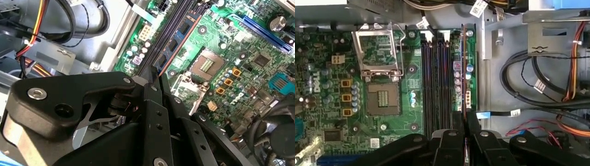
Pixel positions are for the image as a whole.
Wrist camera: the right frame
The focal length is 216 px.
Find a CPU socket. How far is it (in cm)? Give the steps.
Pixel: (380, 99)
Edge pixels: (367, 99), (399, 99)
Apparent size = 399 - 367 = 32 px
True size: about 4.1 cm
Depth = focal length * true size / apparent size = 216 * 4.1 / 32 = 27.7 cm
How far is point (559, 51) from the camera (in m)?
0.228
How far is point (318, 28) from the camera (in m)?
0.271
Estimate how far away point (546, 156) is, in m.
0.091
